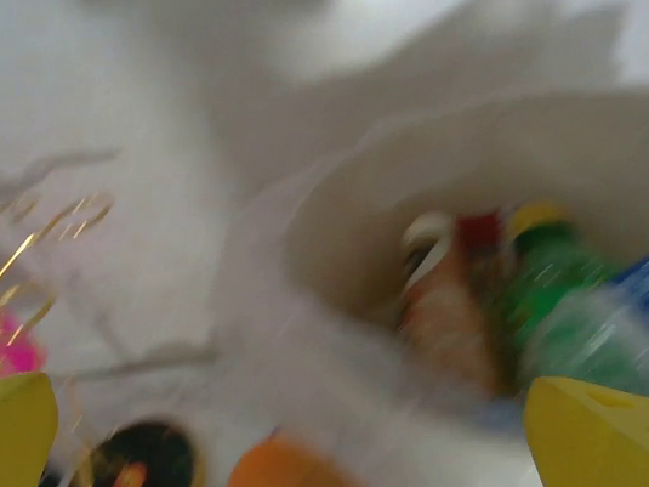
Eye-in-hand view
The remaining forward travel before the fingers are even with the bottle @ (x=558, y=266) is 5.5 in.
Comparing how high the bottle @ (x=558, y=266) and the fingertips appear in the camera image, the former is higher.
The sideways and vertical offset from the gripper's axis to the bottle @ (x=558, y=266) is 5.3 in right and 2.0 in down.
